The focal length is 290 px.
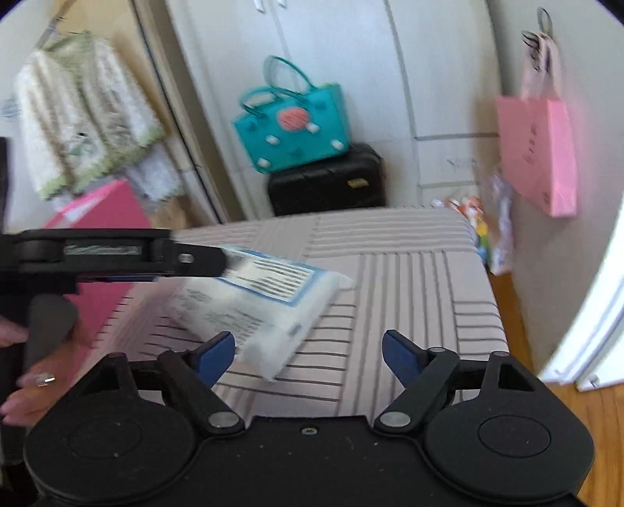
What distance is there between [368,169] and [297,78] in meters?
0.386

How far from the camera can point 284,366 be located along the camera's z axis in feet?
0.563

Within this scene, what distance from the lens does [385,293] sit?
19.9 centimetres

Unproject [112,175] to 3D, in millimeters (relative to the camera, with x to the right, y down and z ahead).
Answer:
(-761, -372, 897)

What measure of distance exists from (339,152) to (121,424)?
814 millimetres

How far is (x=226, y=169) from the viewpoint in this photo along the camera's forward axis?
1.084 m

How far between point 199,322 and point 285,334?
0.069m

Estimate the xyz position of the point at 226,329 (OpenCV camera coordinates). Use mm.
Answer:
(-54, 37, 180)

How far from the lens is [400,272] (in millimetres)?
212

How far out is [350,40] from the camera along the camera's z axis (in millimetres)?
667

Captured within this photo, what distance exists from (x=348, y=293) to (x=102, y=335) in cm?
24.9

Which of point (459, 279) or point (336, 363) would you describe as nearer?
point (336, 363)

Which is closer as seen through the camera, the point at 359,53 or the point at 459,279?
the point at 459,279

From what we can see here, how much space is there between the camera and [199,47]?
708mm

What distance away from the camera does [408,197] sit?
1.002m

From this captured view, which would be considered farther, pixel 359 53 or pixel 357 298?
pixel 359 53

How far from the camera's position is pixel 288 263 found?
216 mm

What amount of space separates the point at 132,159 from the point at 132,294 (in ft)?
2.921

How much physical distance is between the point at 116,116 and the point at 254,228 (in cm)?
97.2

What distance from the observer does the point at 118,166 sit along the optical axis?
2.760ft

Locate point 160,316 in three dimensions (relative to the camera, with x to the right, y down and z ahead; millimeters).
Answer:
(-137, 41, 241)

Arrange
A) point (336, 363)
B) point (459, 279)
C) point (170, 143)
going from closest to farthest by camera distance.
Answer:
point (336, 363), point (459, 279), point (170, 143)

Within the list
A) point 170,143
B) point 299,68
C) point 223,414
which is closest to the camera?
point 223,414
